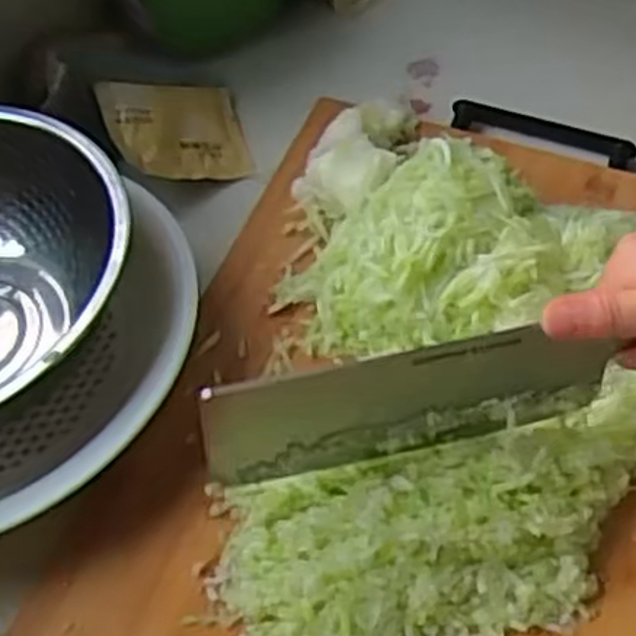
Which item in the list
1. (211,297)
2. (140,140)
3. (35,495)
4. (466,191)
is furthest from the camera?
(140,140)

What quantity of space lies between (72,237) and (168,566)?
20.1 centimetres

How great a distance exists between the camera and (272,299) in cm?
54.0

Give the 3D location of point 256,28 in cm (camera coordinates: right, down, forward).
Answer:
(-4.3, -21.2, 69.6)

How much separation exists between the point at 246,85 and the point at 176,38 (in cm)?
5.9

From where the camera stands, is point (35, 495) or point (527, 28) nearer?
point (35, 495)

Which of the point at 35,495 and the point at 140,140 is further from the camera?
the point at 140,140

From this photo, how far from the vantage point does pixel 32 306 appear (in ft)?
1.811

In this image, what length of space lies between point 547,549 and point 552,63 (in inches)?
16.81

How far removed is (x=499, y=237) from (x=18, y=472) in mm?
270

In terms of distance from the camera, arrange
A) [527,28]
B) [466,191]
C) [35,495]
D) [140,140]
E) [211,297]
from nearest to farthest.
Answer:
[35,495]
[466,191]
[211,297]
[140,140]
[527,28]

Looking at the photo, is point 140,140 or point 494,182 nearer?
point 494,182

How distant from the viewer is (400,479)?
42.7 centimetres

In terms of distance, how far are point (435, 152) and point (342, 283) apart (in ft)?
0.294

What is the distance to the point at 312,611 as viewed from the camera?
422mm

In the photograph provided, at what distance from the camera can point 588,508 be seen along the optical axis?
1.408 ft

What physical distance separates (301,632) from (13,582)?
150mm

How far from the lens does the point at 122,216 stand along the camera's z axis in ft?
1.585

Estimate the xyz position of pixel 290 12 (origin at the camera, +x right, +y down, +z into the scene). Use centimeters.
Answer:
(-1.9, -22.8, 70.6)

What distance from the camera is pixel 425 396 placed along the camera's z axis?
16.02 inches

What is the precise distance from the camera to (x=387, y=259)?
50.1 cm

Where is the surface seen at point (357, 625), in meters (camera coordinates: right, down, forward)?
(0.018, 0.134, 0.418)

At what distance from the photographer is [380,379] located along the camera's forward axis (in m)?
0.389
